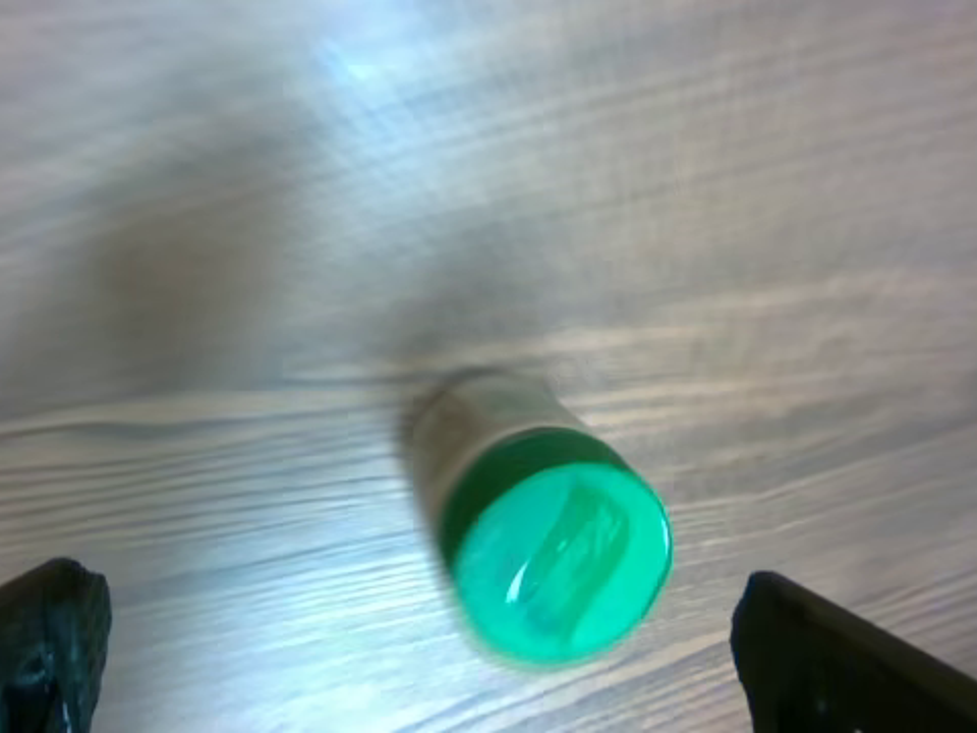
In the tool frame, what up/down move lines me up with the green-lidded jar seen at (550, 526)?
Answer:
1.9 inches down
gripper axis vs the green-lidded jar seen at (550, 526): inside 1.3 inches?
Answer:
nope
